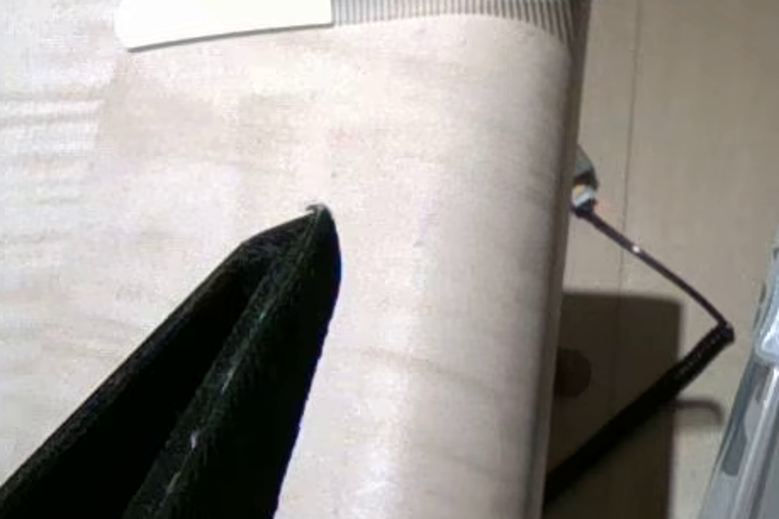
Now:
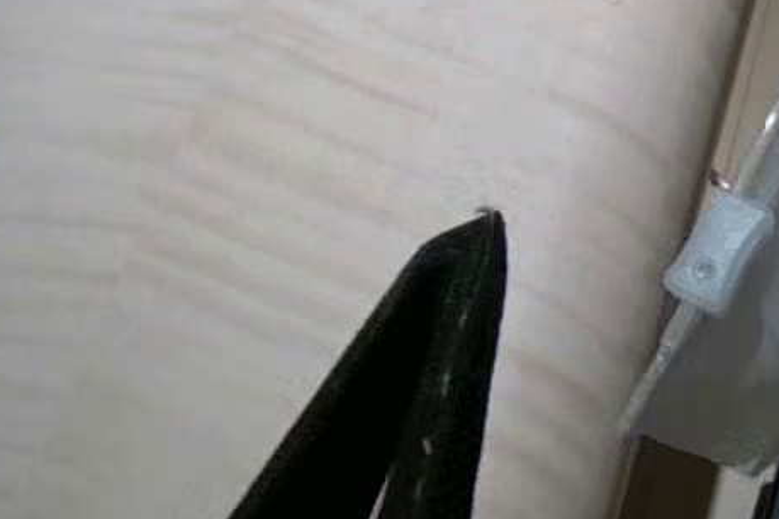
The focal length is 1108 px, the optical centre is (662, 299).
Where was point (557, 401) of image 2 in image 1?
out of view
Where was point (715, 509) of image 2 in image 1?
out of view
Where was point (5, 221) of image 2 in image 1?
out of view
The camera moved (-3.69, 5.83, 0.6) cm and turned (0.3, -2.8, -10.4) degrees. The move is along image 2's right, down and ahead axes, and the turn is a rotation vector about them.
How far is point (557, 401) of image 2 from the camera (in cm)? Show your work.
In image 1: out of view, so can't triangulate
Depth: about 27.7 cm
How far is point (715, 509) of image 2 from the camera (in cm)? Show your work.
In image 1: out of view, so can't triangulate
Depth: about 103.7 cm
